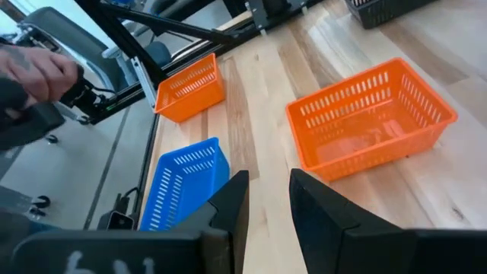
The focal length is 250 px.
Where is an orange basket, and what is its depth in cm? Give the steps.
Pixel: (374, 119)
Endpoints: (352, 77), (388, 161)
Size in pixels = √((388 - 352)² + (161 - 77)²) = 91 px
Physical size ≈ 11.3 cm
Distance = focal length · physical size / size in pixels = 250 · 11.3 / 91 = 31.0 cm
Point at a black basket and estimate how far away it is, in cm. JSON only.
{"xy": [374, 11], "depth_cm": 41.9}
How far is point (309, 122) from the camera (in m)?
0.351
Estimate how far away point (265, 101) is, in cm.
45.8
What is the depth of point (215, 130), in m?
0.472
